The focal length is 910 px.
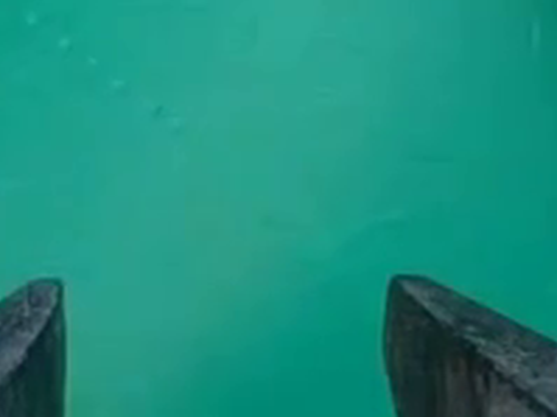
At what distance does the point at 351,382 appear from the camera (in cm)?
18.6

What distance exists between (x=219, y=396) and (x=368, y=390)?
2.9 centimetres

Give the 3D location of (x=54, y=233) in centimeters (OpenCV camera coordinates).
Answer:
(-4.8, 0.5, 19.0)

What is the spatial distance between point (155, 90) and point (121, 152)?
1.5 cm

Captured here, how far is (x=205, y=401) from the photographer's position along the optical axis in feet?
0.603

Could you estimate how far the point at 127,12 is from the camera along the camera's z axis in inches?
7.85

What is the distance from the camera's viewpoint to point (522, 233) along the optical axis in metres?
0.190

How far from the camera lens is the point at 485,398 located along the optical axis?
0.084 metres

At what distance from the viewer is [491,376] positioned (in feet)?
0.269

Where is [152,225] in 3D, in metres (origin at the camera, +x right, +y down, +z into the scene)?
(-0.027, 0.003, 0.190)

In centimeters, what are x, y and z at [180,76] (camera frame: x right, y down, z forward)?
(-2.2, -2.9, 19.6)

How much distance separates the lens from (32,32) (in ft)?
0.652

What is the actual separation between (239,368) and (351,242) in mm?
34

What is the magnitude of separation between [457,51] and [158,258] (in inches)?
3.01

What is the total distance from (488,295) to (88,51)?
99mm

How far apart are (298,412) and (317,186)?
0.046 m

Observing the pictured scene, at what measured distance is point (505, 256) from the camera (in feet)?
0.621

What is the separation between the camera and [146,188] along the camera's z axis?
0.191 m
